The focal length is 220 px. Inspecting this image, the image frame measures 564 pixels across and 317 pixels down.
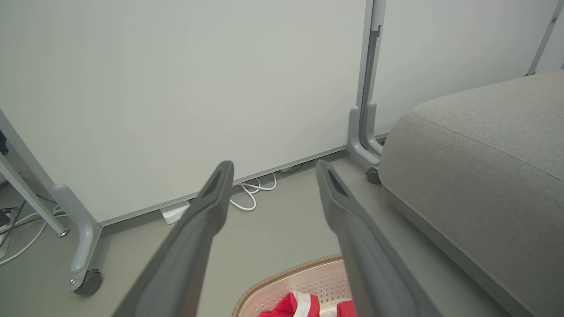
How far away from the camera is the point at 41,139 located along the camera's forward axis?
0.500m

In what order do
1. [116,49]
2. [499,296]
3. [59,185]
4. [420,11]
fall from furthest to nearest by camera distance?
1. [420,11]
2. [59,185]
3. [116,49]
4. [499,296]

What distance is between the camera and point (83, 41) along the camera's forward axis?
447 millimetres

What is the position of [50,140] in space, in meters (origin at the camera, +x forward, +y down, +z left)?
(0.509, -0.028, 0.580)

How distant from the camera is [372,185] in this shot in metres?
0.797

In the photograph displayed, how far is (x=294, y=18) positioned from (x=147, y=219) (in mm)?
819

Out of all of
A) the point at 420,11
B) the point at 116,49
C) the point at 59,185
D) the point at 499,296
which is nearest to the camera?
the point at 499,296

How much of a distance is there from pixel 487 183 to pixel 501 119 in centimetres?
14.1

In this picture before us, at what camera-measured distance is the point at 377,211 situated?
0.694m

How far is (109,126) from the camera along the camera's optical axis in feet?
1.788

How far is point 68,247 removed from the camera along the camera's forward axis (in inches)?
26.93

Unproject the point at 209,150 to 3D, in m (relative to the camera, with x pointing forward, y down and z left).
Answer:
(0.682, -0.005, 0.231)

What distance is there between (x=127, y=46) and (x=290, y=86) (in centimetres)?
43.2

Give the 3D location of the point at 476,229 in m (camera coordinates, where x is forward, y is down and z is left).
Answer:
(0.395, 0.149, -0.372)

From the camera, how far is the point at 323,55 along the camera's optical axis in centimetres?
67.1

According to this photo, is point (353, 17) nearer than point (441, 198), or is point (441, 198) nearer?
point (441, 198)

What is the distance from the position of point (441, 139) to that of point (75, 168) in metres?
0.906

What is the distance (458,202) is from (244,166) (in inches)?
23.48

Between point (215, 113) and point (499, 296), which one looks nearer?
point (499, 296)

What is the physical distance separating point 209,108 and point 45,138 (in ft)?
1.339

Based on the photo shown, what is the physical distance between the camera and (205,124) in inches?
25.13

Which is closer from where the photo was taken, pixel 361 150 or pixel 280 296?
pixel 280 296

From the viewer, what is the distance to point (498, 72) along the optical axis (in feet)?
3.390
